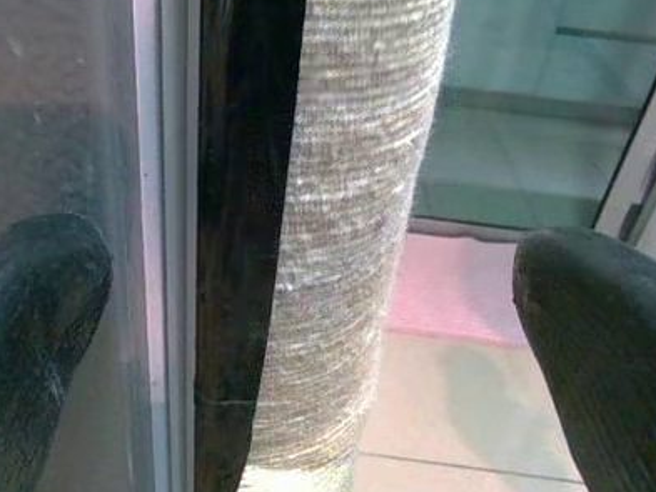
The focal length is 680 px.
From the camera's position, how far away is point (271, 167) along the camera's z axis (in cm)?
9.7

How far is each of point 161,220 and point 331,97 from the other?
0.106ft

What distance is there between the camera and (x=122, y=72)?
86 millimetres

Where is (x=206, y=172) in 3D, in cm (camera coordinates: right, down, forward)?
(-1.8, -1.1, 9.7)

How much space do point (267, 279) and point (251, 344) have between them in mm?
16

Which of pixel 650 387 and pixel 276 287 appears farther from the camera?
pixel 276 287

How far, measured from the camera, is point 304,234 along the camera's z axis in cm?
10.7

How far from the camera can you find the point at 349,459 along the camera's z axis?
161mm

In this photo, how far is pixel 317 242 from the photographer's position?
109 millimetres

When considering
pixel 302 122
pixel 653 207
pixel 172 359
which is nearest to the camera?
pixel 302 122

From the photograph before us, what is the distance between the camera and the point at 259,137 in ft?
0.307

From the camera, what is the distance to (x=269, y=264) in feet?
0.355

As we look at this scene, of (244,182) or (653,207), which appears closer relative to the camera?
(244,182)

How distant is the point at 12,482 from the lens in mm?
71

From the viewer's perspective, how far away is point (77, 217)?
0.320 ft

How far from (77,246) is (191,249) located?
19 mm

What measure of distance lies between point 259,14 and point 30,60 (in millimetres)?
31

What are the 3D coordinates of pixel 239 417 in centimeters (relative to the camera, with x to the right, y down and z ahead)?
(-1.8, 3.3, 13.3)

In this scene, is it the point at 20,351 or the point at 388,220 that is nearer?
the point at 20,351

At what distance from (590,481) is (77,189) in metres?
0.078

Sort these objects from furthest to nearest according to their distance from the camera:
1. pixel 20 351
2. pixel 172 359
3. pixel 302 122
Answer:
pixel 172 359
pixel 302 122
pixel 20 351

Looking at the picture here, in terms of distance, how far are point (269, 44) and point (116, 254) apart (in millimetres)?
44

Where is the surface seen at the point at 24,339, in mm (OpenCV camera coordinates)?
(-33, 10, 71)
